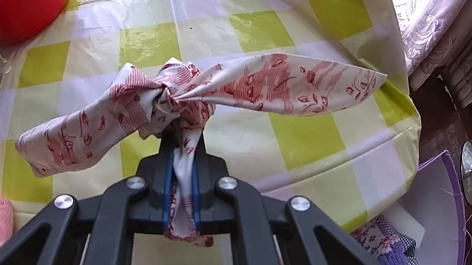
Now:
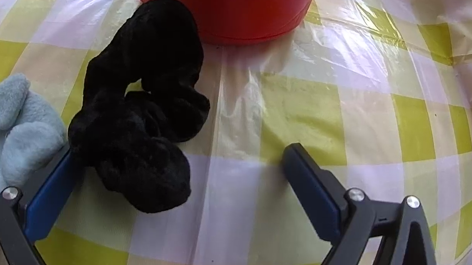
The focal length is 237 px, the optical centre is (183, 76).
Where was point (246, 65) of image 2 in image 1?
[22, 49]
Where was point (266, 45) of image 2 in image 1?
[36, 35]
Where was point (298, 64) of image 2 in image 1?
[49, 38]
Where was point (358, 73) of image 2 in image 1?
[92, 27]
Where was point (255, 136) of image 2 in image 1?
[17, 78]
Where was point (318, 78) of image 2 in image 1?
[58, 41]
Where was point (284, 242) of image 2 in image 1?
[21, 124]
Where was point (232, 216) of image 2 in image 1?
[3, 114]
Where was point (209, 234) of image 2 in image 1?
out of view
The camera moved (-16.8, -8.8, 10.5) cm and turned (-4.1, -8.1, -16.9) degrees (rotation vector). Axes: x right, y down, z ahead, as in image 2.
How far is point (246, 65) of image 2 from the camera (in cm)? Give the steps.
In image 1: (22, 49)
Lens distortion: too large to triangulate
Estimated depth ≈ 13.8 cm
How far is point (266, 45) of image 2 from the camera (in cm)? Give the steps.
In image 1: (36, 35)
Lens distortion: too large to triangulate
Estimated depth ≈ 14.7 cm
